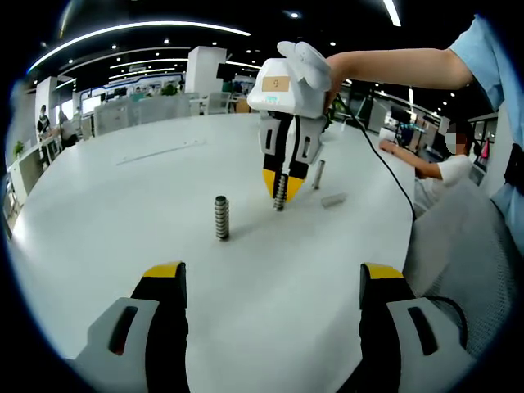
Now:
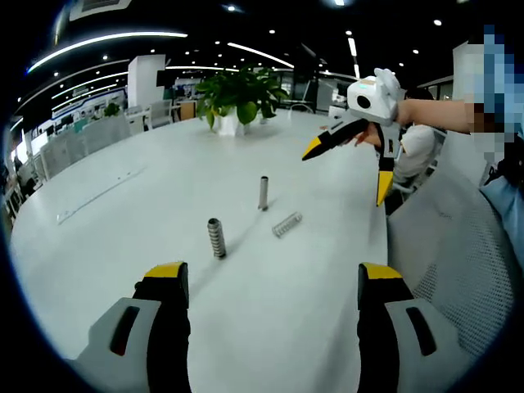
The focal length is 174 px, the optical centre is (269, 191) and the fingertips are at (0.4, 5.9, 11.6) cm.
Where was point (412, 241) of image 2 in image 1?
[429, 240]
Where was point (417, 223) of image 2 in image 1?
[435, 225]
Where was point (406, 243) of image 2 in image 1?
[424, 242]
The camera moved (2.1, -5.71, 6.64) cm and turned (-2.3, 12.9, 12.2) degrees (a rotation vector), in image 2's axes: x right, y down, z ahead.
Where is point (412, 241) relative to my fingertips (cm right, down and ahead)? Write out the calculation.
Same point in image 1: (429, 240)
Lens distortion: too large to triangulate
Depth by eye ≈ 18.8 cm
Right of the camera ≈ 21.7 cm
Down from the camera ≈ 7.7 cm
Offset = (right, down, depth) − fingertips = (21.7, 7.7, 18.8) − (0.4, 5.9, 11.6) = (21.3, 1.8, 7.2) cm
Between the fingers? no
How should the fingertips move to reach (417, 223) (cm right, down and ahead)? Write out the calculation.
Same point in image 1: (435, 225)
Lens distortion: too large to triangulate
Depth by eye ≈ 19.5 cm
Right of the camera ≈ 23.2 cm
Down from the camera ≈ 5.0 cm
Offset = (right, down, depth) − fingertips = (23.2, 5.0, 19.5) − (0.4, 5.9, 11.6) = (22.8, -0.9, 7.9) cm
Between the fingers? no
